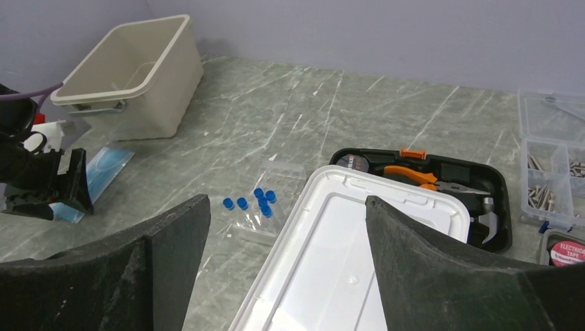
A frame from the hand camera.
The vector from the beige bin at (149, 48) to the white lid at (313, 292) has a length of 0.720 meters.
